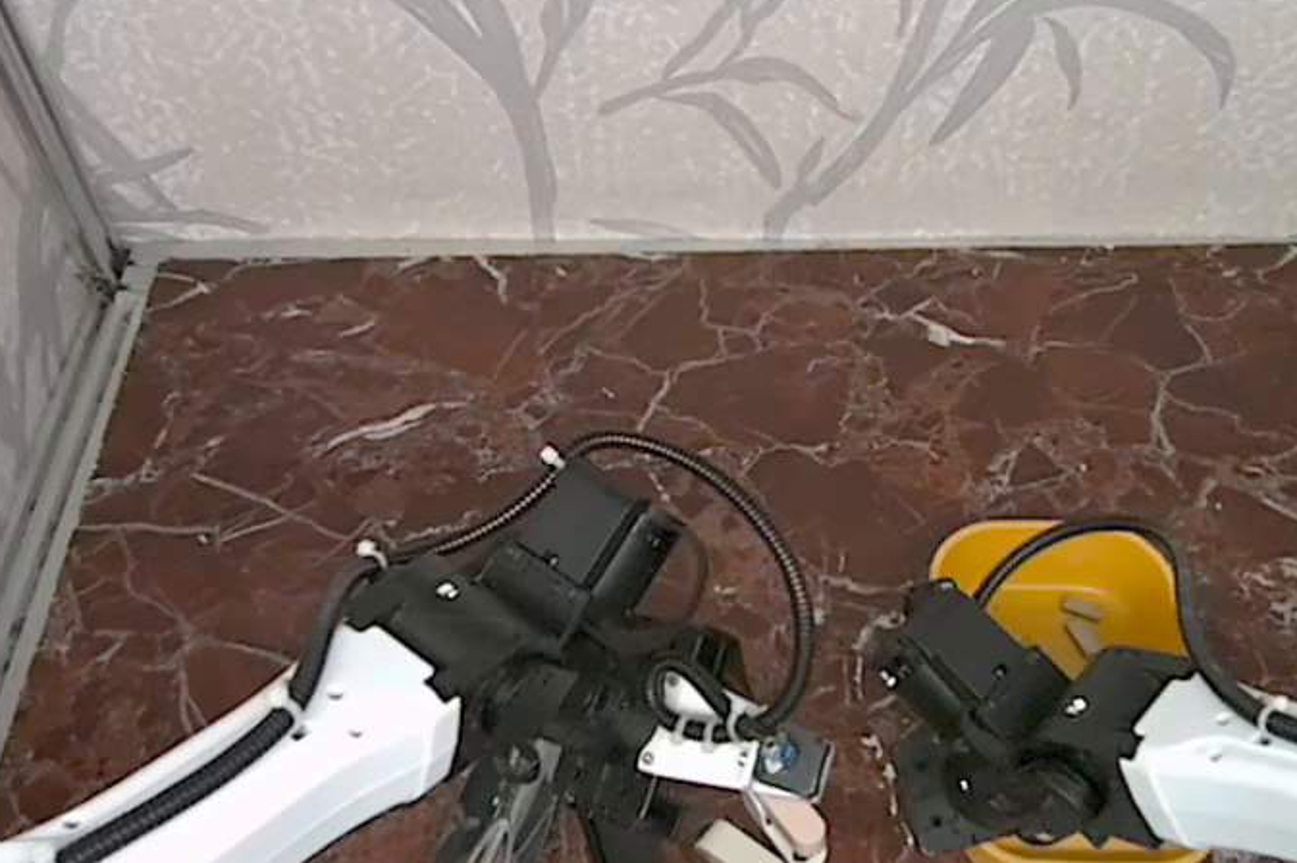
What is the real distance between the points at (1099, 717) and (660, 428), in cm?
53.2
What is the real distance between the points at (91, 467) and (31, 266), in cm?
19.8
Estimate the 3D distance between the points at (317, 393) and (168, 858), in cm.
70.1
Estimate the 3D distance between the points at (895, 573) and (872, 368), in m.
0.198
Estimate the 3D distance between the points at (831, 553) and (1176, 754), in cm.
46.2
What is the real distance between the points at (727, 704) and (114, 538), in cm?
59.6
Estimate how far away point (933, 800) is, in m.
0.799
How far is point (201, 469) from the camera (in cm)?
109.4
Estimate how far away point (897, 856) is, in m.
0.901
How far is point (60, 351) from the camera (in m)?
1.221
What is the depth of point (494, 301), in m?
1.207
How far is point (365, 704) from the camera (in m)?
0.538
